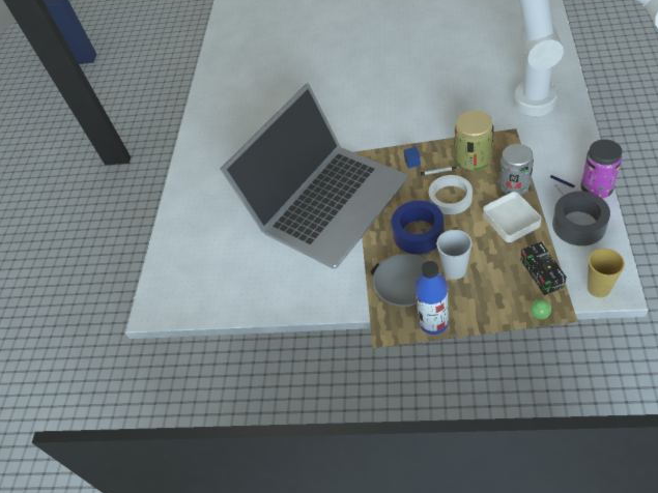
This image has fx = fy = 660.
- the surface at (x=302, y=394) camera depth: 2.1 meters
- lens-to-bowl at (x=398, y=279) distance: 1.4 meters
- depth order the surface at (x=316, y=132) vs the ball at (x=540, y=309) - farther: The surface at (x=316, y=132)
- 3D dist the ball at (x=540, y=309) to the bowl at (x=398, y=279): 0.3 meters
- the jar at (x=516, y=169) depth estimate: 1.4 meters
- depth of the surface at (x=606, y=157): 1.4 meters
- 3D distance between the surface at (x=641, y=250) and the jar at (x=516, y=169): 1.0 meters
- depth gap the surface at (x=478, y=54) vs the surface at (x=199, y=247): 0.3 meters
